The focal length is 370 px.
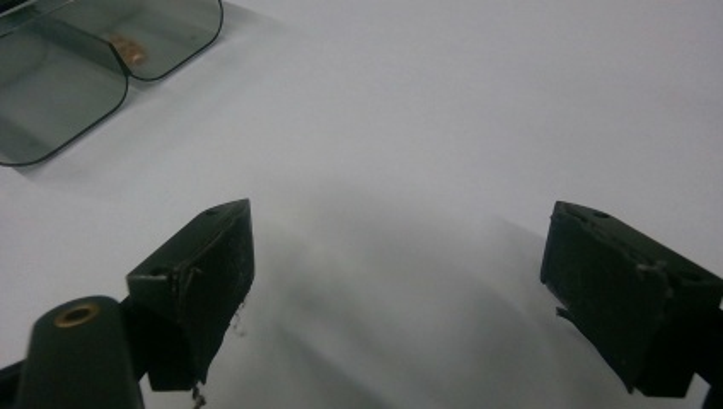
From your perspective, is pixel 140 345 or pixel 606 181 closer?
pixel 140 345

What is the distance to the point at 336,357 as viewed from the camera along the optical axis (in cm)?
10.5

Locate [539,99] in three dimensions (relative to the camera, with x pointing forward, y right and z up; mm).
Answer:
(167, 81, 47)

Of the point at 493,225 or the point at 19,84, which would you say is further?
the point at 19,84

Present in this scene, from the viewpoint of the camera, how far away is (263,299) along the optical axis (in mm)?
115

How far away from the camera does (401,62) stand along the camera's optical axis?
0.18 meters

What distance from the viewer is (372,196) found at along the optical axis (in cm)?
13.7

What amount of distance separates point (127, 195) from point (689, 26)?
0.29m

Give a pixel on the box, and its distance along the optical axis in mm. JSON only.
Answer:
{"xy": [94, 58], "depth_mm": 183}

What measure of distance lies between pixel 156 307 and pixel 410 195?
94 millimetres

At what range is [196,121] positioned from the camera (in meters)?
0.16

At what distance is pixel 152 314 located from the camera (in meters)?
0.06

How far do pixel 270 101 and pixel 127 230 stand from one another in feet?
0.26

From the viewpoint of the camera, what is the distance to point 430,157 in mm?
148

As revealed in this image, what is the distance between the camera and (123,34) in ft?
0.64

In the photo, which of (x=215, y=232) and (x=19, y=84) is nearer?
(x=215, y=232)

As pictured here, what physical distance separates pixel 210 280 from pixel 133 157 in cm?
10.4

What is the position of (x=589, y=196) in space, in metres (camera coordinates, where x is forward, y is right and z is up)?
(0.137, 0.085, 0.003)
